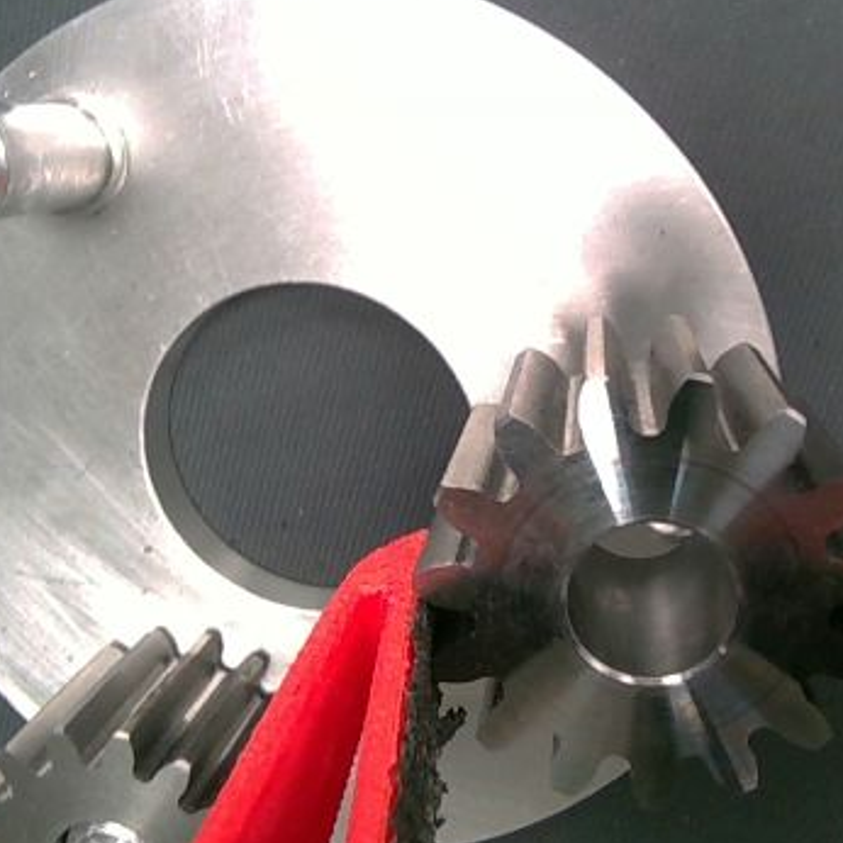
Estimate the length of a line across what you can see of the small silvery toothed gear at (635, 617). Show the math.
Real size ~ 4.5 cm
Edge pixels: (571, 789), (738, 347)
Size in pixels = sqrt((738 - 571)**2 + (789 - 347)**2) = 472 px
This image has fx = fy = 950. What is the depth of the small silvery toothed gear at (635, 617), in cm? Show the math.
Distance = focal length * real size / size in pixels = 950 * 4.5 / 472 = 9.1 cm
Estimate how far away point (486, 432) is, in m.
0.093
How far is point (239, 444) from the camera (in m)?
0.148
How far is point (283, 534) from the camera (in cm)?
14.9
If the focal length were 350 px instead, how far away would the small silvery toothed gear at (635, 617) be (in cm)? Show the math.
Distance = focal length * real size / size in pixels = 350 * 4.5 / 472 = 3.3 cm
